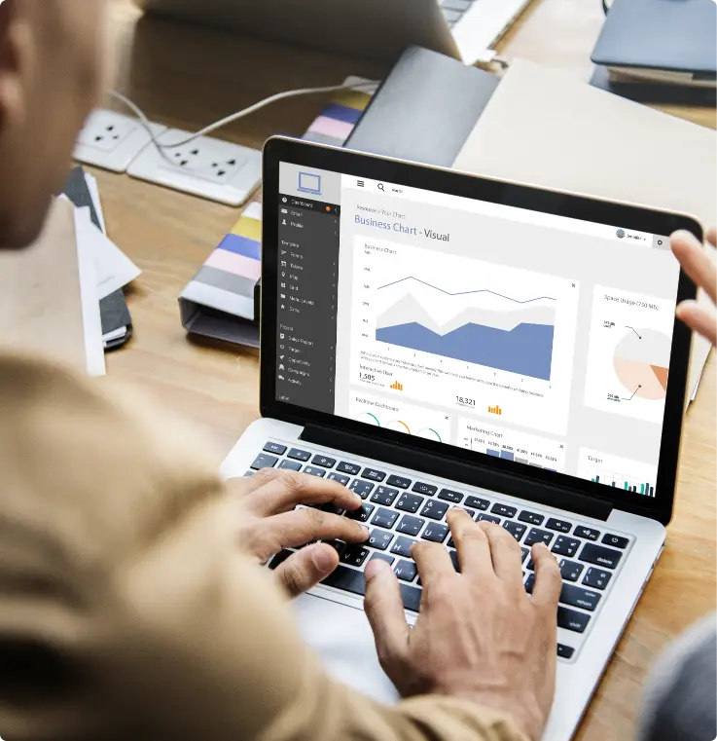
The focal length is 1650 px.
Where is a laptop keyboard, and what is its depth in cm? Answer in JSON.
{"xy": [426, 520], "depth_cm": 109.4}
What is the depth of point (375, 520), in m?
1.096
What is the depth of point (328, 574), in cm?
106.9
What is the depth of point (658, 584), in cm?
108.5
